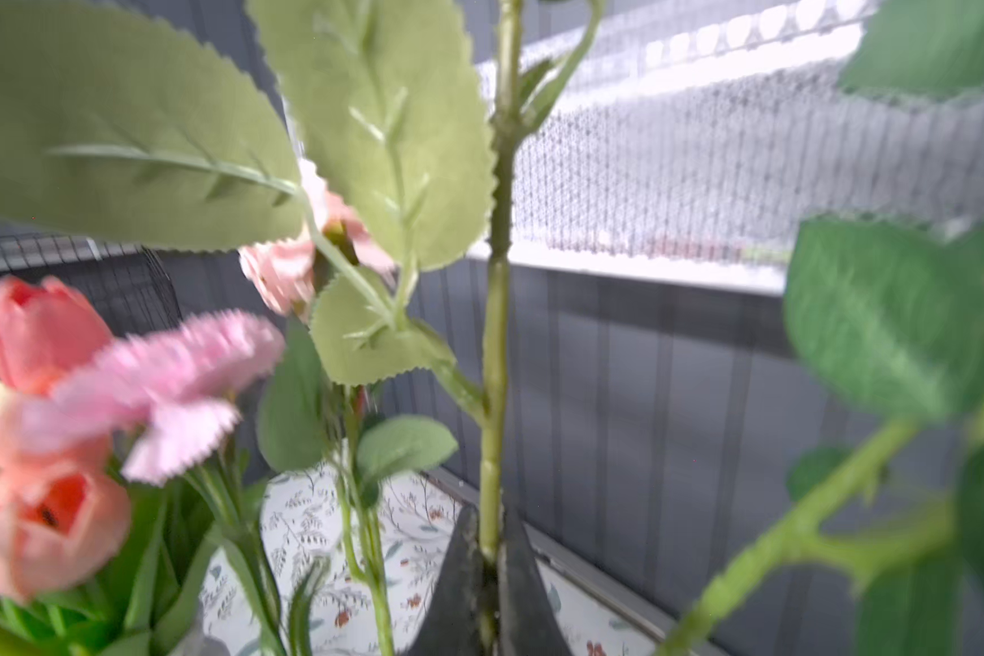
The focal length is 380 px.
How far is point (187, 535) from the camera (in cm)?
19.9
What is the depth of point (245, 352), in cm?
12.6
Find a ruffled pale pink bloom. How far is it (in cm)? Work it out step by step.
Location: (158, 381)
Edge pixels: (117, 340), (197, 463)
Span in pixels = sqrt((197 - 117)**2 + (463 - 340)**2) = 147 px
Actual span ~ 4.0 cm
Depth = focal length * actual span / span in pixels = 380 * 4.0 / 147 = 10.3 cm
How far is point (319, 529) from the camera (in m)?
0.502
